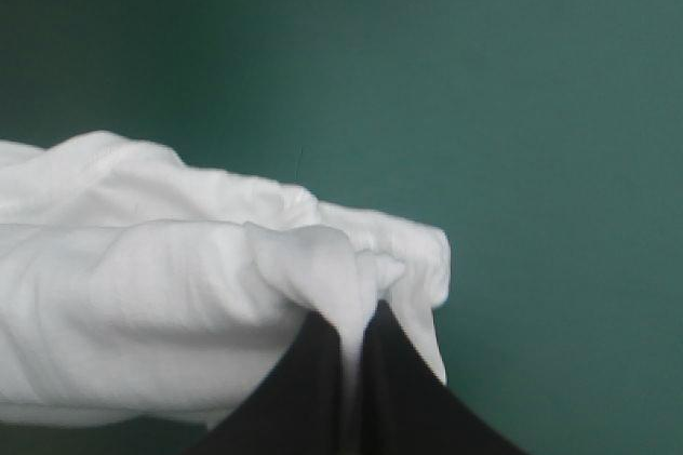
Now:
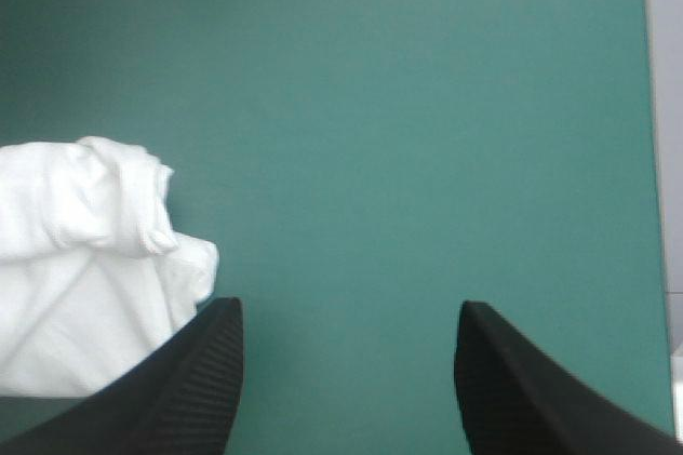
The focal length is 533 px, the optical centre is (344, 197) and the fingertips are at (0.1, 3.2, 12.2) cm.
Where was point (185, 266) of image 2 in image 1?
[417, 262]
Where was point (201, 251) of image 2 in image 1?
[432, 242]
